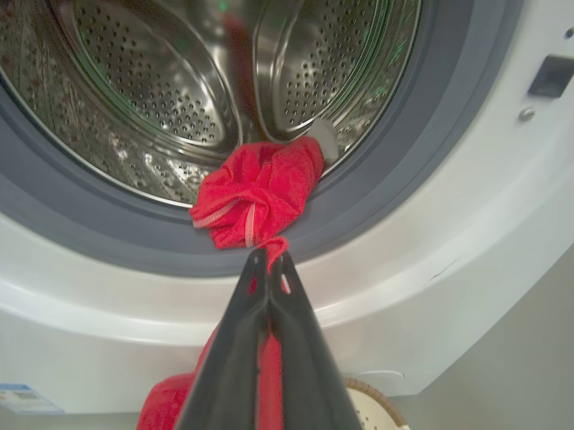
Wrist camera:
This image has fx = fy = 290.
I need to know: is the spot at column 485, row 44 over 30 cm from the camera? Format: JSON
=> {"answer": false}
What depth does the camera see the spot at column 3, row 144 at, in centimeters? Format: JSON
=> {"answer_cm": 18.9}
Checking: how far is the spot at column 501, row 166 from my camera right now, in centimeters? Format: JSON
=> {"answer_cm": 21.4}
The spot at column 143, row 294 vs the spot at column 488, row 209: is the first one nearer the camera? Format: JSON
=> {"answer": false}
